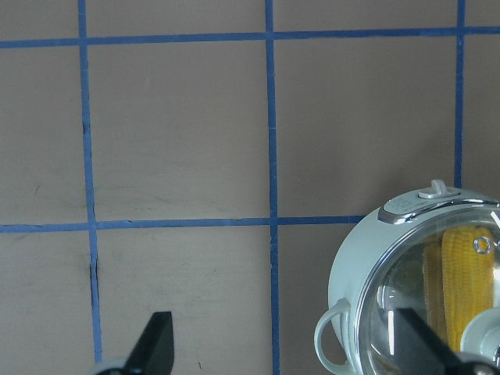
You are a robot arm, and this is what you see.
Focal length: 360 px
### How far ahead of the fingertips, along the gripper's axis, is the lid at (440, 271) in inches? Answer in JSON.
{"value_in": 9.5}

### Work out how far left or right the lid at (440, 271) is from the claw. (Unit: inches) Answer in JSON. Use signs: + is left.
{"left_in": -7.9}

